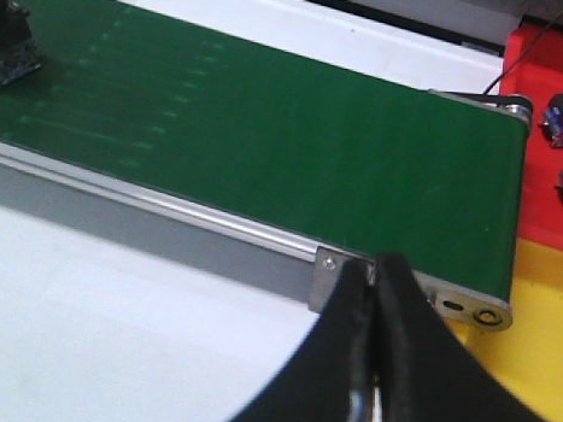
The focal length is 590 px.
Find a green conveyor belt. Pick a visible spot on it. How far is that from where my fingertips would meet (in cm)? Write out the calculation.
Where the fingertips would meet: at (383, 304), depth ≈ 11.7 cm
Green conveyor belt: at (344, 158), depth ≈ 37.6 cm
Ahead = object depth − fingertip depth = 37.6 − 11.7 = 25.9 cm
Right of the fingertips ≈ -1.9 cm
Down from the fingertips ≈ -2.1 cm
Straight-line distance = √(ahead² + right² + down²) = √(25.9² + (-1.9)² + (-2.1)²) = 26.1 cm
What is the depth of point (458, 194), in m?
0.37
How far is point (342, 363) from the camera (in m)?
0.08
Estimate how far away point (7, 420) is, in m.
0.31
